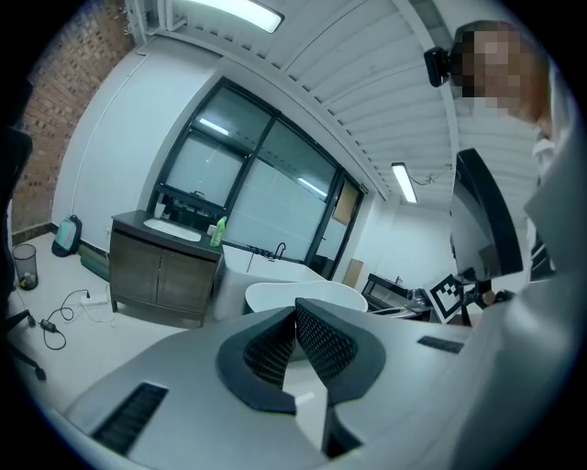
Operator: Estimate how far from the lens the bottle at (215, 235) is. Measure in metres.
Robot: 0.91 metres
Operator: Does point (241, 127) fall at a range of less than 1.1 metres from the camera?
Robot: no
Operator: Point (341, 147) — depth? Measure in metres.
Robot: 2.03 metres
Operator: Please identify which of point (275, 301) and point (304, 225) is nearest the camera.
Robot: point (275, 301)
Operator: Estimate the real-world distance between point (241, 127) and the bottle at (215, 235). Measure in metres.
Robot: 1.58 metres
